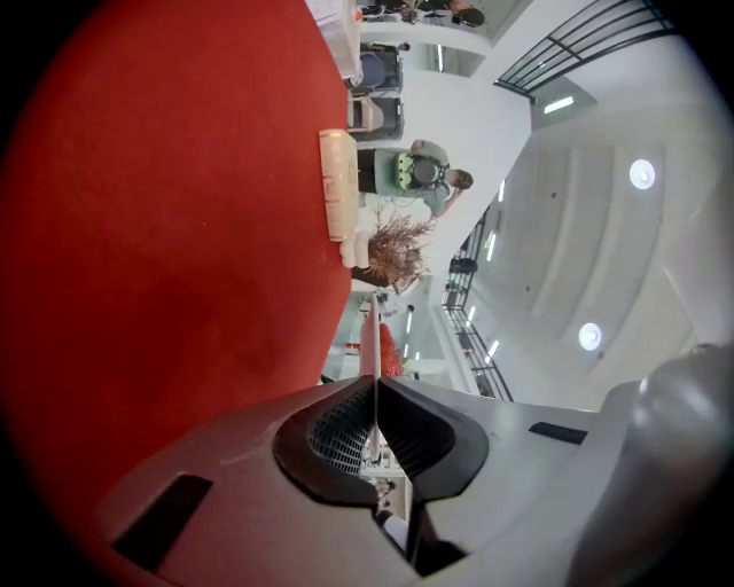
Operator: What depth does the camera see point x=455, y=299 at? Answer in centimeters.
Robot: 535 cm
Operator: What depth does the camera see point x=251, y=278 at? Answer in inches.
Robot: 6 in
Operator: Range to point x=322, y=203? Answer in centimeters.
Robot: 31 cm
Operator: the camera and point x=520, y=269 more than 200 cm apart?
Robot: yes
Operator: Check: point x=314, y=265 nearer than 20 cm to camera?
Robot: no
